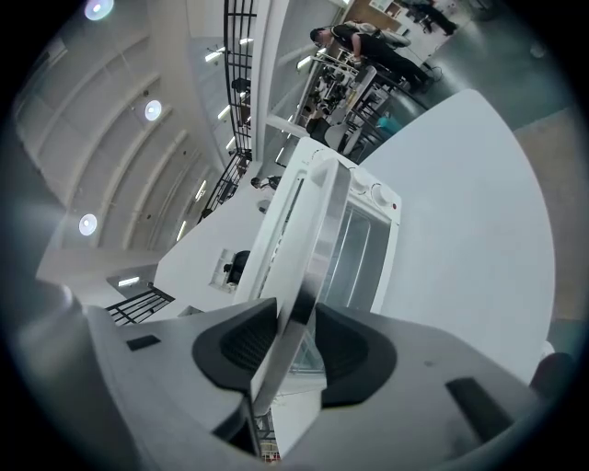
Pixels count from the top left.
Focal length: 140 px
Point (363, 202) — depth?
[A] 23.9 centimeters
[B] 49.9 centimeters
A
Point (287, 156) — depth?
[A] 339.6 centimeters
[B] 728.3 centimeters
B
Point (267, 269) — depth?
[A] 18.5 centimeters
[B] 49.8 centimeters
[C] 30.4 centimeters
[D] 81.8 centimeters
A
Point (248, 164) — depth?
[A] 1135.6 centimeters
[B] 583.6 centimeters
B
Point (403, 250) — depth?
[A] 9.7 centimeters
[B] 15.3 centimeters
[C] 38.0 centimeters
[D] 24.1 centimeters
D
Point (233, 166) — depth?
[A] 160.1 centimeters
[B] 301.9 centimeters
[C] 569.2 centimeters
C
